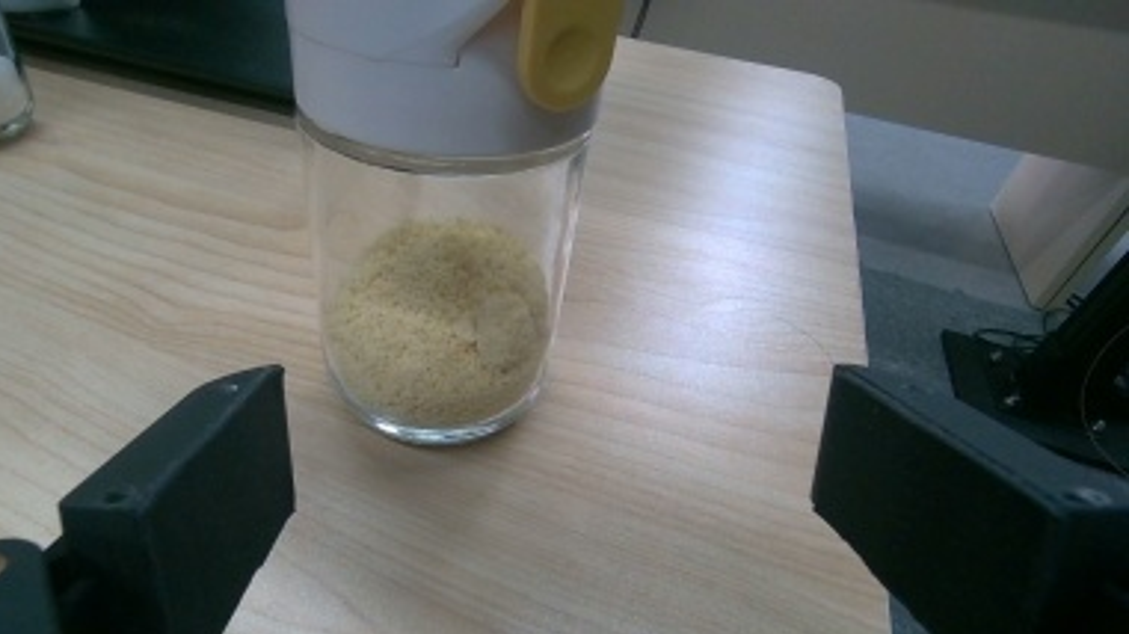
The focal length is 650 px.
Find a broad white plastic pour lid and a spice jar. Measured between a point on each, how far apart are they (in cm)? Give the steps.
Broad white plastic pour lid: pixel (410, 81), depth ≈ 10.1 cm
Spice jar: pixel (445, 117), depth ≈ 10.4 cm
Gap across the image ≈ 0.7 cm
Depth gap = 10.4 - 10.1 = 0.3 cm
Straight-line distance = √(gap across the image² + depth gap²) = √(0.7² + 0.3²) = 0.8 cm
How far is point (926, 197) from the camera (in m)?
1.89
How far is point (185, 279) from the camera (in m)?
0.21
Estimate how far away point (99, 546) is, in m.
0.06
